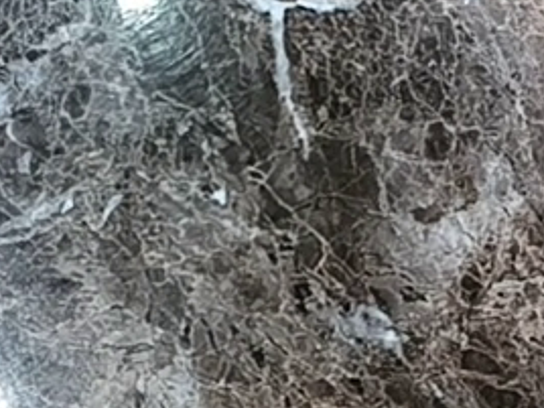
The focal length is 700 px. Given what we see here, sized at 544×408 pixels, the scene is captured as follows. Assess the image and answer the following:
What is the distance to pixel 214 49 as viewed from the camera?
199mm

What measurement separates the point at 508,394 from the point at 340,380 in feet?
0.152

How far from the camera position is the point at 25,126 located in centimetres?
20.0

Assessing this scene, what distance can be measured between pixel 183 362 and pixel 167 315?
0.014 meters

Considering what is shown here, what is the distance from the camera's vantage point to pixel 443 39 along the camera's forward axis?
19.4cm

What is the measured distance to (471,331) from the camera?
0.596ft

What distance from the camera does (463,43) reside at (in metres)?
0.193

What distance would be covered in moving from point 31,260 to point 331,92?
9.9cm

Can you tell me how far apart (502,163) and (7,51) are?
6.02 inches

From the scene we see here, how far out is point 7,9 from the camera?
0.678ft

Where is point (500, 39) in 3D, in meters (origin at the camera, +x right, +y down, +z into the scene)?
(0.067, -0.047, 0.192)

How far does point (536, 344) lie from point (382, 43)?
95 millimetres

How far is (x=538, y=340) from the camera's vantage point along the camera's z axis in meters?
0.180

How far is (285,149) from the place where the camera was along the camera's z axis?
0.193 metres

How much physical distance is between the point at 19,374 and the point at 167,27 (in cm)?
11.2

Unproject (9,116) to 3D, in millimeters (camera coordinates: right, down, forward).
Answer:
(-80, -26, 201)

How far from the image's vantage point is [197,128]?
196 mm

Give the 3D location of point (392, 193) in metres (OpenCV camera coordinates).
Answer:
(0.033, -0.002, 0.189)
